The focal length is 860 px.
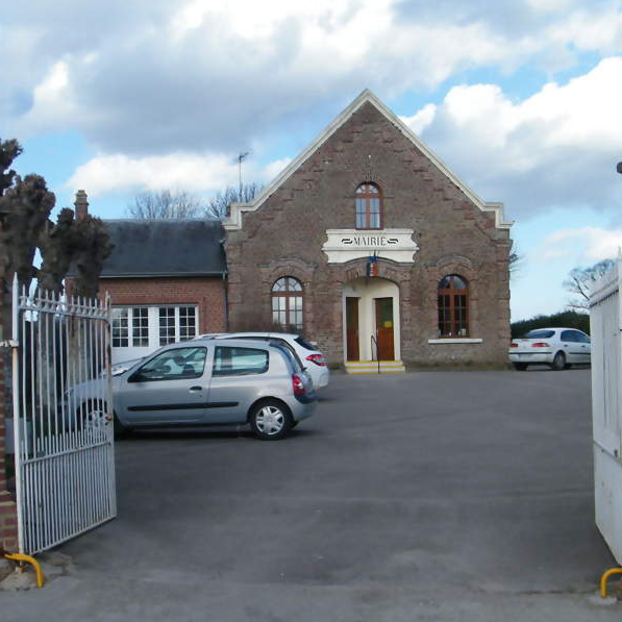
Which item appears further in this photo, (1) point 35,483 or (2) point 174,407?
(2) point 174,407

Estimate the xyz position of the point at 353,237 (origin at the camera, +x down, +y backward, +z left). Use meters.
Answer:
(-2.57, -29.76, -1.48)

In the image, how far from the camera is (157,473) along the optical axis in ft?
34.1

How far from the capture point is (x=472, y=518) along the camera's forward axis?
309 inches

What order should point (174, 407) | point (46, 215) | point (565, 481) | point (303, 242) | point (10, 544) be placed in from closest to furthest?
point (10, 544) → point (565, 481) → point (174, 407) → point (46, 215) → point (303, 242)

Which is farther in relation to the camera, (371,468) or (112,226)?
(112,226)

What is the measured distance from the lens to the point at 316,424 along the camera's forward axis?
15.2 m

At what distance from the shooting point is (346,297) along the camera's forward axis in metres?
31.1

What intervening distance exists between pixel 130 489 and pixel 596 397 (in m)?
5.12

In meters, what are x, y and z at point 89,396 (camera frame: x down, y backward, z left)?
(0.73, -7.34, 1.90)

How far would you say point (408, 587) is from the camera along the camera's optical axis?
233 inches

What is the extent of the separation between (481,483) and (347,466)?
1912mm

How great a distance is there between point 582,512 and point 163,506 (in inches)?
158

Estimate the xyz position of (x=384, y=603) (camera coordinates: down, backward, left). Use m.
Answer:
(1.88, -5.53, -0.48)

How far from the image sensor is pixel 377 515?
805 centimetres

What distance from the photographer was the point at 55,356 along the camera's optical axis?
6.78 m

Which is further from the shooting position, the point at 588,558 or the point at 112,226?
the point at 112,226

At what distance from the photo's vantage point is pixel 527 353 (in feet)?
99.6

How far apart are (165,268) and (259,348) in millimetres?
17158

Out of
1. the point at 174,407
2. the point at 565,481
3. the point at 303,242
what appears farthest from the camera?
the point at 303,242

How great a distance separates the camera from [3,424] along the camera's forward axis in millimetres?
6053

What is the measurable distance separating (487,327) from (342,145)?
8.22m

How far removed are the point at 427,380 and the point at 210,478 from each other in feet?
53.2
